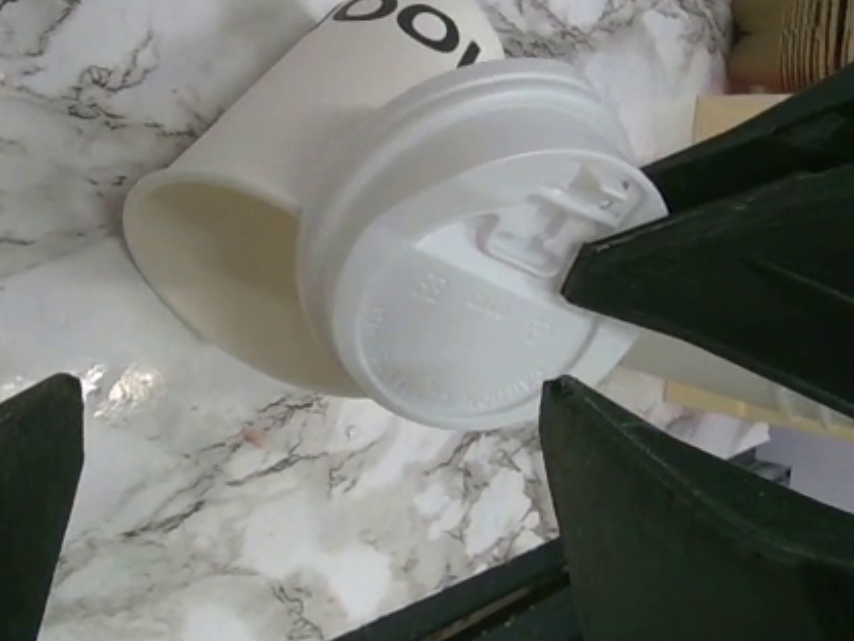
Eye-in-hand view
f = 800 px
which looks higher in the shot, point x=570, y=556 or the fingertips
The fingertips

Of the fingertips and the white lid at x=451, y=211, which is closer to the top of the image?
The white lid at x=451, y=211

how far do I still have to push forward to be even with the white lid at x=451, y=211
About 3.2 cm

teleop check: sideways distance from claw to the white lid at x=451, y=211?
Right 2.7 cm

